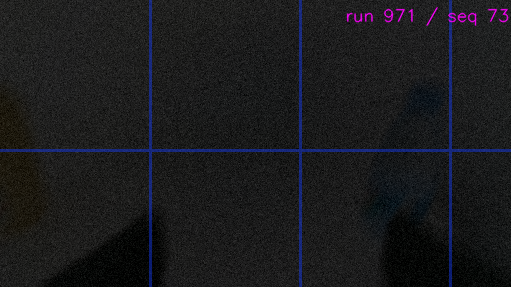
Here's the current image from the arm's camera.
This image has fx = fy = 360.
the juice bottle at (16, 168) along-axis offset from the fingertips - 22.3 centimeters
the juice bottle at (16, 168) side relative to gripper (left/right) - Left
